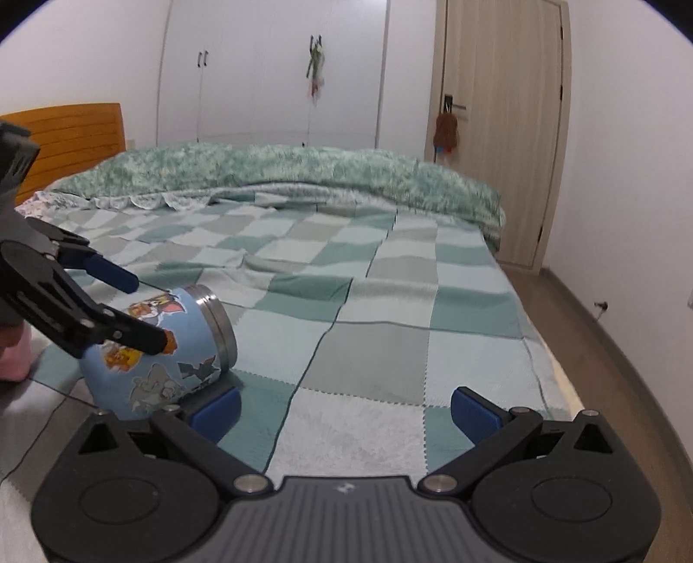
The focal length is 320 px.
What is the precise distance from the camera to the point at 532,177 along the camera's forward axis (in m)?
1.67

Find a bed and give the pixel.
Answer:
(390, 277)

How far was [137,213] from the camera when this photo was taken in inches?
29.29

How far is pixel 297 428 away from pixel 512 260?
2128 millimetres

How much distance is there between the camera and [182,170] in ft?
3.07

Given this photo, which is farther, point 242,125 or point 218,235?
point 242,125

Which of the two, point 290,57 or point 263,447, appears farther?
point 290,57

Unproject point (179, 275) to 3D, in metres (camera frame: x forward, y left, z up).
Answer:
(0.382, 0.223, 0.049)

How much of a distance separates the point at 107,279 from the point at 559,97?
2.34 metres

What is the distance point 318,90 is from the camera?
5.412 ft

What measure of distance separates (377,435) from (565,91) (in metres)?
2.31

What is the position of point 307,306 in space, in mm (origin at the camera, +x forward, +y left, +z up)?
(355, 46, 7)

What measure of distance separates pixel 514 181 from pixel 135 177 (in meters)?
2.02

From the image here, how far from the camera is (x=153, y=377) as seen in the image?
0.18 meters

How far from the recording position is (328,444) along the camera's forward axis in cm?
19.2

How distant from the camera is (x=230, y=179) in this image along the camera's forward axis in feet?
2.75

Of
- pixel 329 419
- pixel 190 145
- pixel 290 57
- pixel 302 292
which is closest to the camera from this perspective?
pixel 329 419

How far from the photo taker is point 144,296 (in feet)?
1.15

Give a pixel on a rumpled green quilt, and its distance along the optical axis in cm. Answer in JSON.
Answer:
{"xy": [303, 173], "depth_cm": 80.7}
